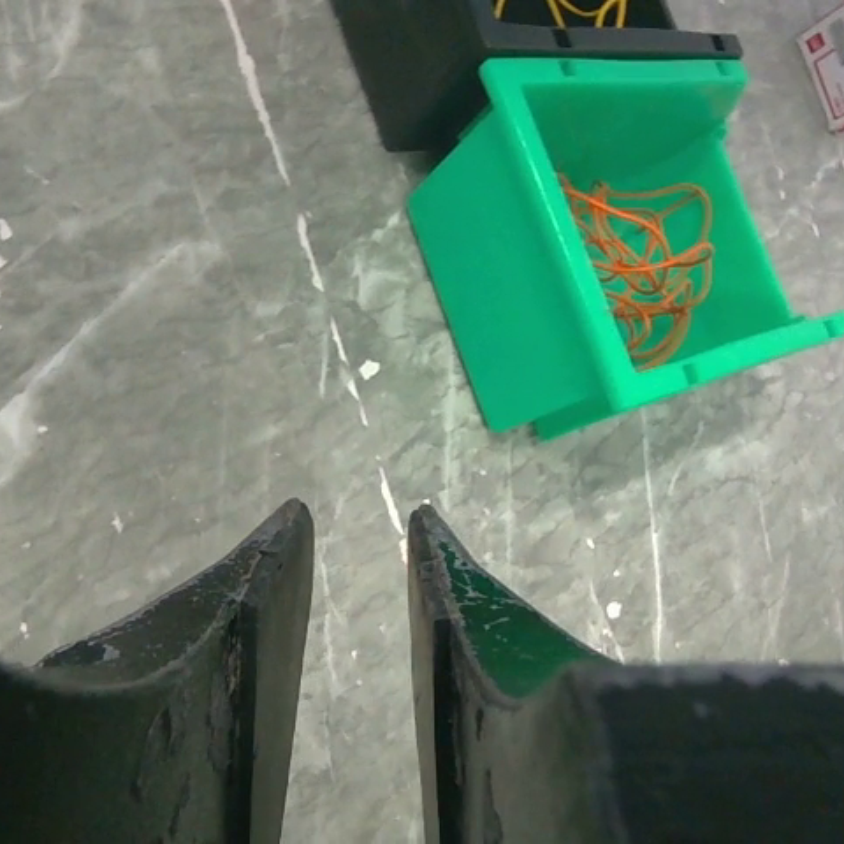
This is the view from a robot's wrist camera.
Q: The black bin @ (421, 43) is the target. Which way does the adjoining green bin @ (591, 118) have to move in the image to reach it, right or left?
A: left
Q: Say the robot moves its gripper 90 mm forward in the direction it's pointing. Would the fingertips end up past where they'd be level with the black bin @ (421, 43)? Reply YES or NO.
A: NO
